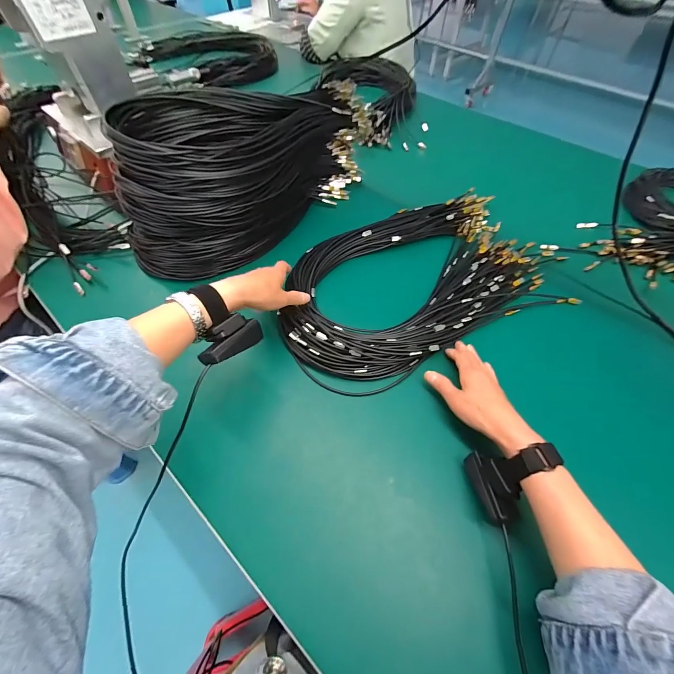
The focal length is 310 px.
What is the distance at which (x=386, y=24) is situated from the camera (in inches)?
45.57

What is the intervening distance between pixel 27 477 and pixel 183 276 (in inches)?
16.30

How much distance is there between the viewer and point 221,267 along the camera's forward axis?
0.56 m

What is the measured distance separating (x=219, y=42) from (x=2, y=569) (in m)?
1.71

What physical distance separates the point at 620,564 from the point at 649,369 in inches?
14.08

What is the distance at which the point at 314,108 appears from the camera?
22.00 inches

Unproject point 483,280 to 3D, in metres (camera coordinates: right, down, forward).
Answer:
(0.256, -0.098, 0.537)

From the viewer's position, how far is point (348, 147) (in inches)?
25.73

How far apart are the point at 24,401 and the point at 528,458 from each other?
0.42 metres

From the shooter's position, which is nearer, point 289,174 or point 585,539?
point 585,539

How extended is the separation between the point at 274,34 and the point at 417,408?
1919 mm

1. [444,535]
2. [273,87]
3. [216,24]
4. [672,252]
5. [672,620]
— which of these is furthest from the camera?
[216,24]

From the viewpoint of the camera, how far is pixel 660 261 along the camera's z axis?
0.58 metres

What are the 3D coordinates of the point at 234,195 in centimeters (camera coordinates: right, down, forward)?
(-16.1, -22.3, 48.6)

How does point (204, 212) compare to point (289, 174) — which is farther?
point (289, 174)

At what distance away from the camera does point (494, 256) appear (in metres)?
0.57

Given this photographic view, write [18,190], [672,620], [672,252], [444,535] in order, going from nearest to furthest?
1. [672,620]
2. [444,535]
3. [18,190]
4. [672,252]

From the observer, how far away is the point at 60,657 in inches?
6.42

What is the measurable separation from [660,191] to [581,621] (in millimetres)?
870

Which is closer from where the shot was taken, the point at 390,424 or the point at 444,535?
the point at 444,535

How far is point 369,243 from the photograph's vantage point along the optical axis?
0.57 metres

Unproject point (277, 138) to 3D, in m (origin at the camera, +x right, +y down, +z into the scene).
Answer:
(-0.100, -0.331, 0.513)

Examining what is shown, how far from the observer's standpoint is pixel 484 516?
1.108 ft
